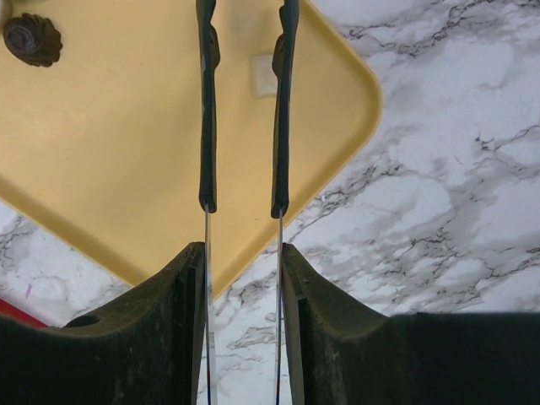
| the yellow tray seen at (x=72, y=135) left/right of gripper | left |
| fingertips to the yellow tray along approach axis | 11 centimeters |
